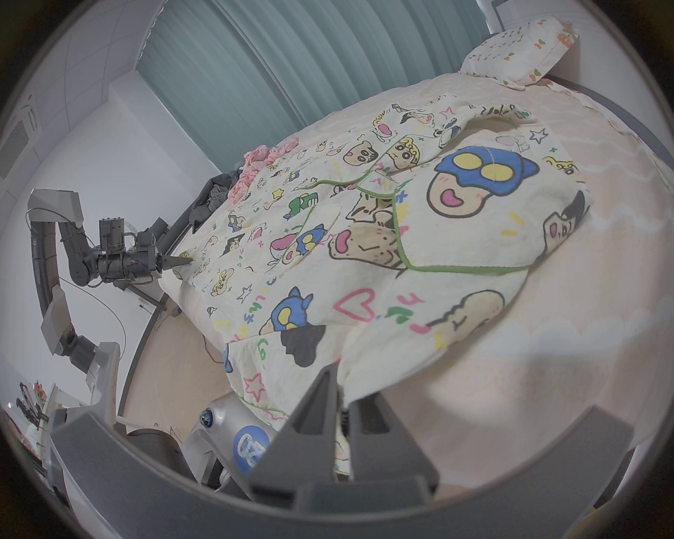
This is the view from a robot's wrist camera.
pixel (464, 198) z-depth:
7.2 cm
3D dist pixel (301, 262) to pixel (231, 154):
273.2 cm
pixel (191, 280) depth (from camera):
29.2 cm
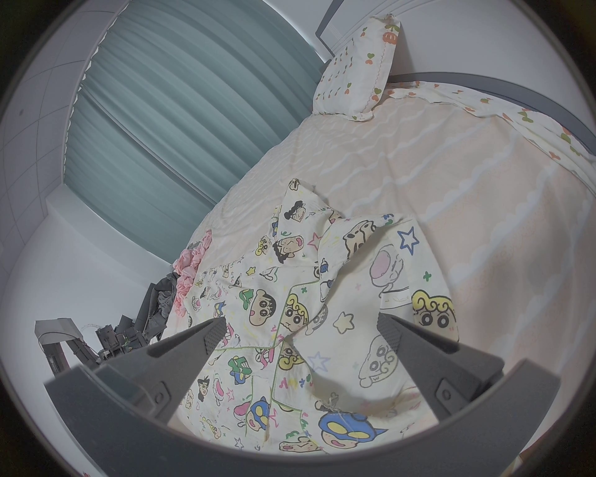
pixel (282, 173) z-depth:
56.3 cm
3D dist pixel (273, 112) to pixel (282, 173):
100.9 cm
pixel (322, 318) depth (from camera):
17.3 cm
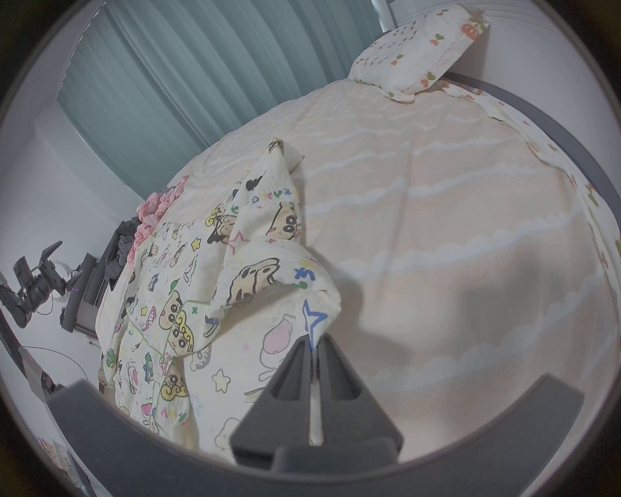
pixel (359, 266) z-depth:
12.3 cm
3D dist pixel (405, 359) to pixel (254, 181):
24.7 cm
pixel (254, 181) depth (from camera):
21.3 cm
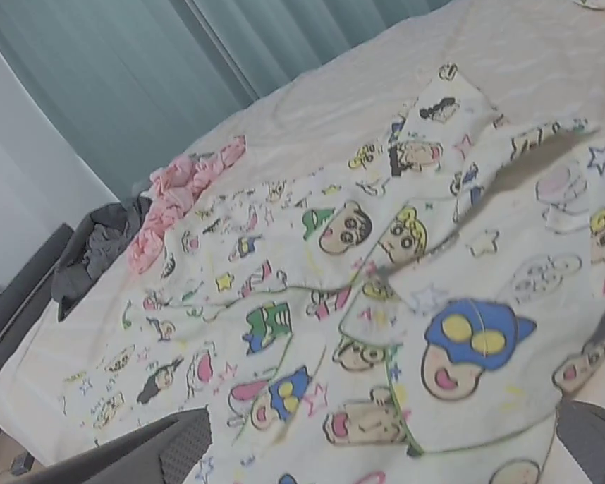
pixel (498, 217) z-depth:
22.8 cm
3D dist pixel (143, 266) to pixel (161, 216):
14.3 cm
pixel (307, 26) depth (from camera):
152.5 cm
